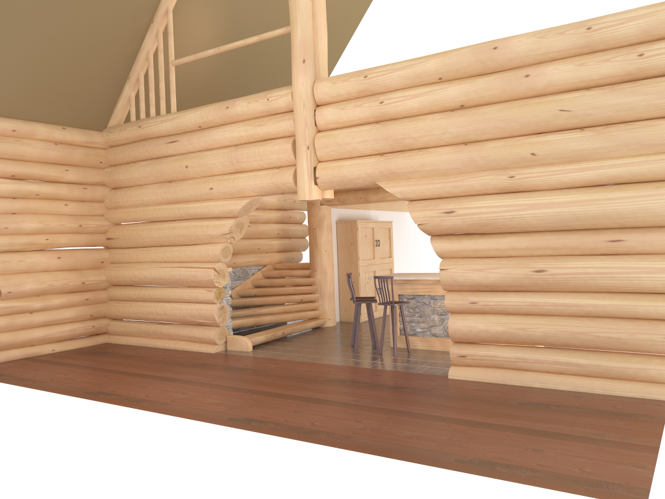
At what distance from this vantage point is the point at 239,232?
10492 mm

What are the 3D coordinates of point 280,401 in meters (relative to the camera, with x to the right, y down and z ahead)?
(-0.64, 1.85, 7.03)

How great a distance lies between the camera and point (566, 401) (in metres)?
6.57

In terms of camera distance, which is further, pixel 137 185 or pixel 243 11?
pixel 243 11

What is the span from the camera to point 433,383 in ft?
24.9

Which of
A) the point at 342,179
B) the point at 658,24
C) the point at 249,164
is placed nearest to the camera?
the point at 658,24

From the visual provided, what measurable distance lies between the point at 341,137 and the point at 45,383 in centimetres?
571

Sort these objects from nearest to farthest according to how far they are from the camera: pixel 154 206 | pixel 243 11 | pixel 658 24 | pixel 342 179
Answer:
pixel 658 24, pixel 342 179, pixel 154 206, pixel 243 11

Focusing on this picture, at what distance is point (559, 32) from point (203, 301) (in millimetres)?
7161

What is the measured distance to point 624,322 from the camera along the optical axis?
677 centimetres

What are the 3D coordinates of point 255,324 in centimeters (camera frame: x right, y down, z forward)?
(-154, 150, 1154)

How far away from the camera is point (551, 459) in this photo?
4.90 m

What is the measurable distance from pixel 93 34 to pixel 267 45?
435 centimetres

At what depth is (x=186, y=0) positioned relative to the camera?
11.4 metres

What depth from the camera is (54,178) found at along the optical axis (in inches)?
436

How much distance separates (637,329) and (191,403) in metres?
5.37

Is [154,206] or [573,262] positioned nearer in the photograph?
[573,262]

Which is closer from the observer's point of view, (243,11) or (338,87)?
(338,87)

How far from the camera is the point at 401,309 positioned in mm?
9714

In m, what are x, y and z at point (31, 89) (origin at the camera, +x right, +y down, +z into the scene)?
(-5.43, -2.89, 10.39)

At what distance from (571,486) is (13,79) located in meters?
10.5

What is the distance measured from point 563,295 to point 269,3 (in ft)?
30.9

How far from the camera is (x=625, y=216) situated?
666 cm
